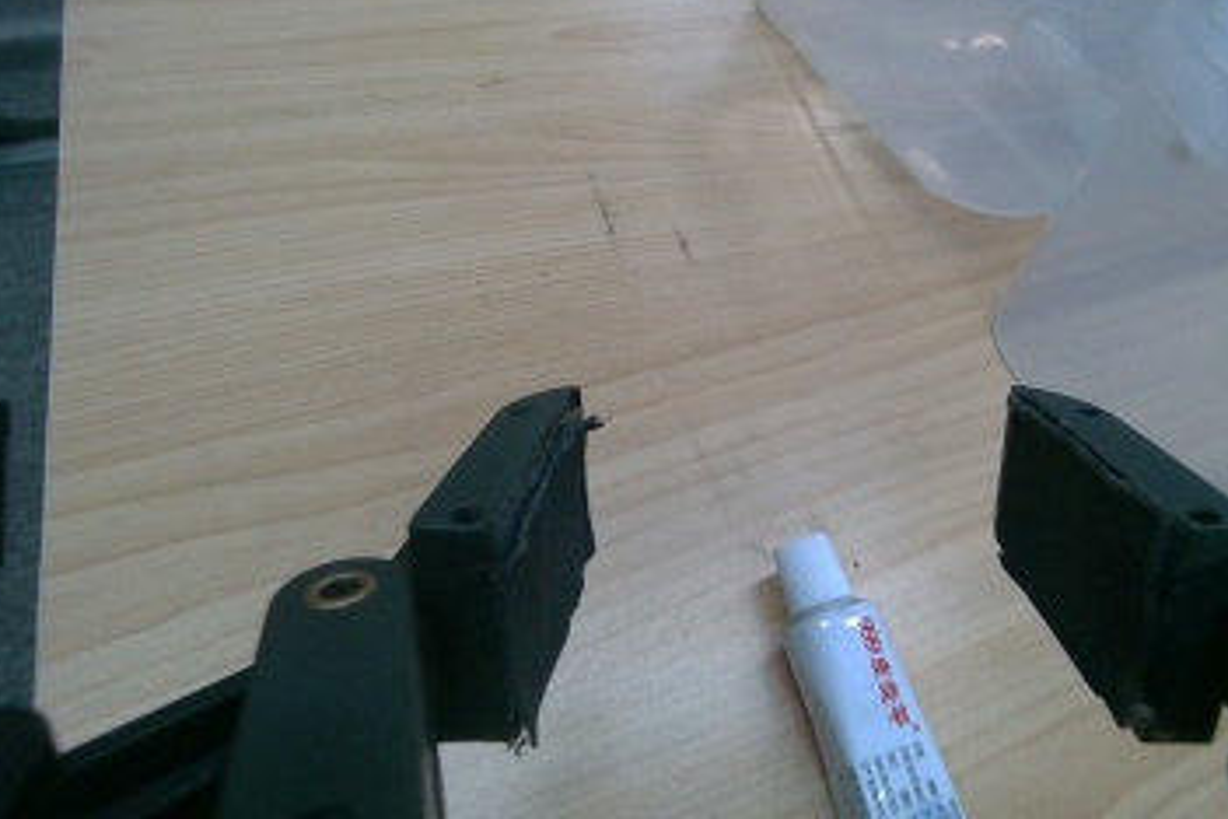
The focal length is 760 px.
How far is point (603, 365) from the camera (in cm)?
21.2
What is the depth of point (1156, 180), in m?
0.185
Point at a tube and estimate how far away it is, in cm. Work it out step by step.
Position in the image: (879, 754)
Edges: (805, 709), (902, 668)
Span in the image = √((902 - 805)² + (709 - 668)²) = 105 px
Actual span ≈ 2.2 cm
Depth = focal length × actual span / span in the image = 760 × 2.2 / 105 = 15.9 cm
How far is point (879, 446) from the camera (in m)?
0.210
